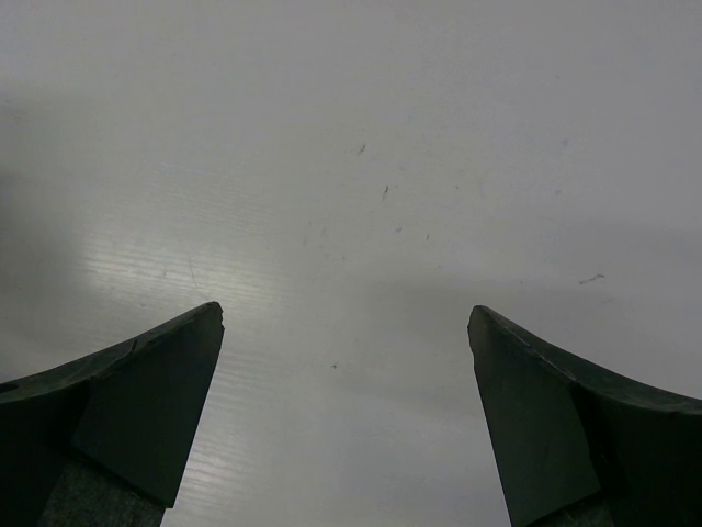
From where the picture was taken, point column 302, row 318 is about 27.8 cm away.
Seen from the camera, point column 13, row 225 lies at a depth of 29.2 cm.
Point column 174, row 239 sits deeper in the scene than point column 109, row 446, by 20.6 cm.
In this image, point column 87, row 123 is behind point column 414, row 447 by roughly 5.0 cm.
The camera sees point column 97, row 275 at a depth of 28.5 cm.
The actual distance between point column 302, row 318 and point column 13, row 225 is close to 21.0 cm.
